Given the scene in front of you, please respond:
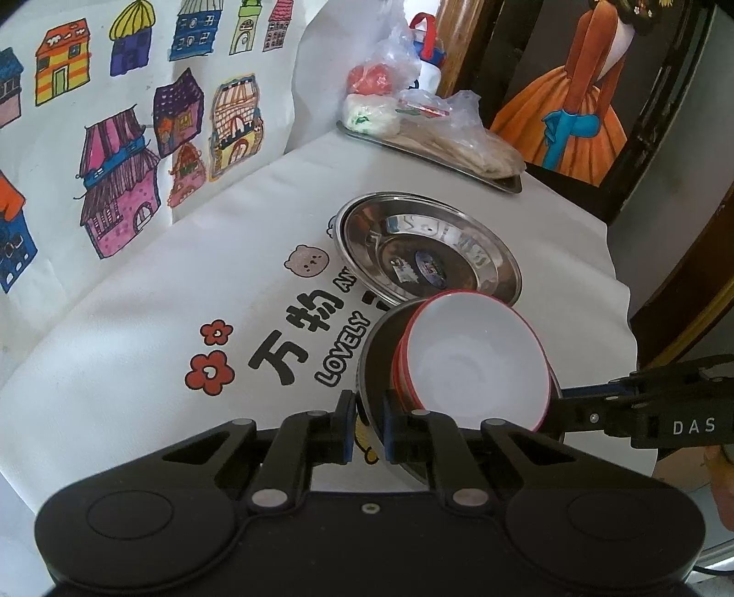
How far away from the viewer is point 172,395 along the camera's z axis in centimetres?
18.4

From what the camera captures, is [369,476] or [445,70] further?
[445,70]

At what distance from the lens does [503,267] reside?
0.996 feet

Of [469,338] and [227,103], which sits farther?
[227,103]

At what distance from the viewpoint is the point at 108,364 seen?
0.179m

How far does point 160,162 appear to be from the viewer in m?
0.227

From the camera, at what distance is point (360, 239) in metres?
0.284

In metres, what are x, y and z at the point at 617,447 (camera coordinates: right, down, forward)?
(0.225, 0.118, 0.234)

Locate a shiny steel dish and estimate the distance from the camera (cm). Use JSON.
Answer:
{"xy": [367, 229], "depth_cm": 29.8}

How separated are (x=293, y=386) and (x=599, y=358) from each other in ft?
0.998

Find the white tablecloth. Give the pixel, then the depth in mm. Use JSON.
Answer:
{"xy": [183, 299], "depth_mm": 230}

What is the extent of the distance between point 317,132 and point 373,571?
53.4 cm

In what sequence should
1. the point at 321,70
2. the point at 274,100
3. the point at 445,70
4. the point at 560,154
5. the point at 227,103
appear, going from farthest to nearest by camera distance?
the point at 560,154 > the point at 445,70 > the point at 321,70 > the point at 274,100 > the point at 227,103

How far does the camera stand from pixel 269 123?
1.118 feet

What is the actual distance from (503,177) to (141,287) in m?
0.507

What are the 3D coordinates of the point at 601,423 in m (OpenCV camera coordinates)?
(0.146, 0.067, 0.173)

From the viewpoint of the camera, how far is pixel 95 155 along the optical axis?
0.162 meters

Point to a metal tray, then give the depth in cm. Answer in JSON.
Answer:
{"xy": [504, 183], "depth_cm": 48.5}

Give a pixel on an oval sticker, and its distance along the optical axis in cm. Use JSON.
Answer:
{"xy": [431, 269], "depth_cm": 30.7}

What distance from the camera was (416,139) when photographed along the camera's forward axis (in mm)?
476

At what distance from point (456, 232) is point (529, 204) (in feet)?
0.821

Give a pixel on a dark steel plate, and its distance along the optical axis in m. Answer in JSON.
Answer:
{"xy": [374, 362], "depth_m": 0.167}
